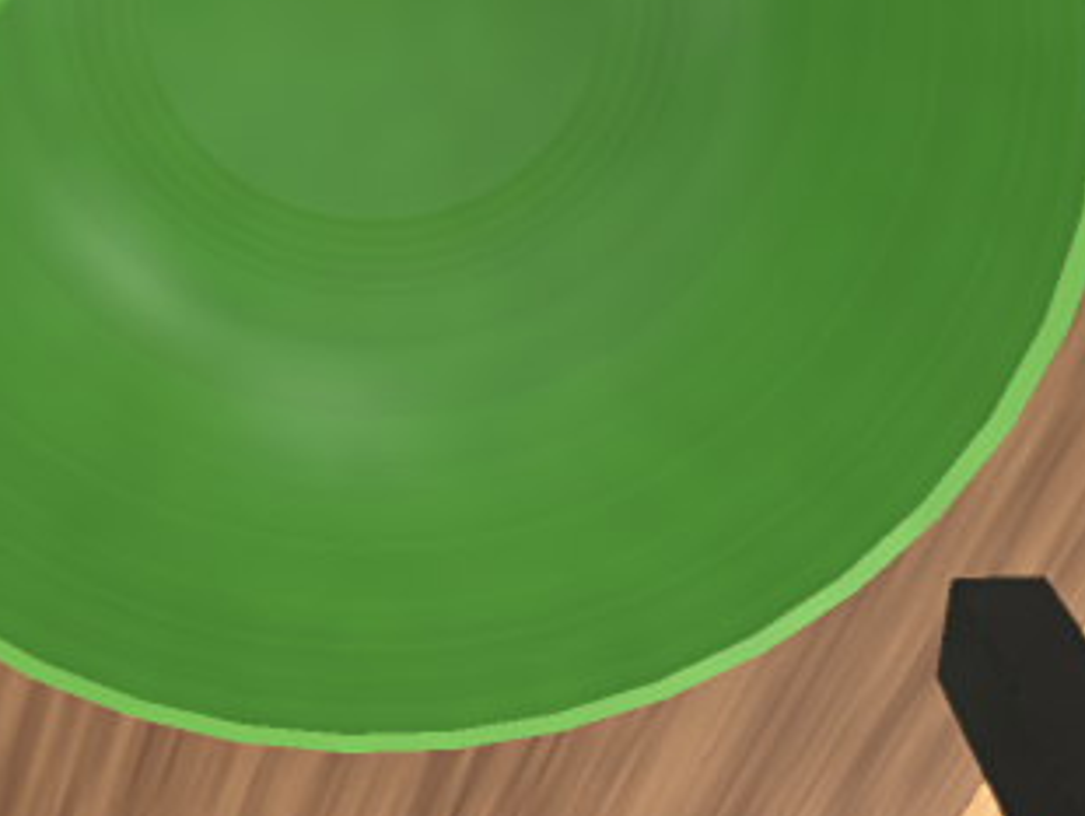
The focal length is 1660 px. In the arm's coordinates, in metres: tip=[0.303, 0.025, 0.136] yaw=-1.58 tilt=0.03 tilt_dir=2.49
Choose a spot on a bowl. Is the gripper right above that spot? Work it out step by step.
Bowl: pixel (369, 117)
Going straight down, the gripper lands at: (387, 209)
Gap right in the image ~ -0.002 m
Gap up in the image ~ 0.015 m
Image right, in the arm's axes = (cos(yaw), sin(yaw)) = (cos(-1.58), sin(-1.58)) = (-0.009, -1.000)
Image up, in the arm's axes = (-sin(yaw), cos(yaw)) = (1.000, -0.009)
Move = gap right * image right + gap up * image up = -0.002 * (-0.009, -1.000) + 0.015 * (1.000, -0.009) = (0.015, 0.002) m
New position = tip + move = (0.303, 0.025) + (0.015, 0.002) = (0.318, 0.027) m
Length of the move = sqrt(0.015**2 + 0.002**2) = 0.015 m
Lined up (within 0.02 m)? 0.015 < 0.02, so yes
